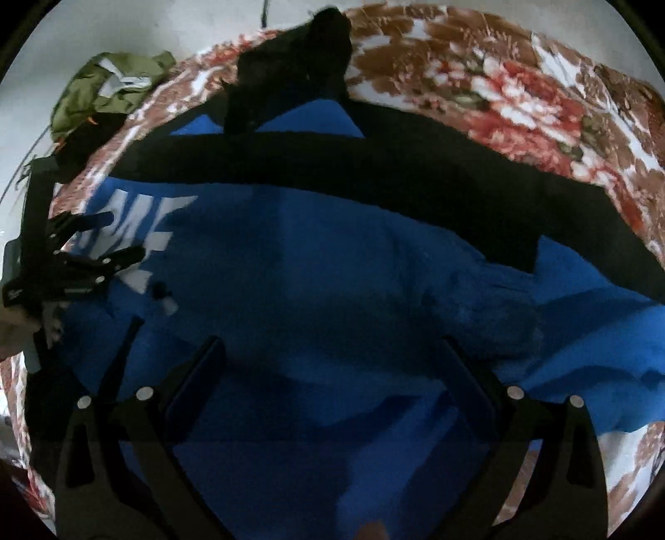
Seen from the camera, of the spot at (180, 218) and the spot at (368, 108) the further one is the spot at (368, 108).
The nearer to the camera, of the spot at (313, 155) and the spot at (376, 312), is the spot at (376, 312).
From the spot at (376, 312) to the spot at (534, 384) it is 10.4 cm.
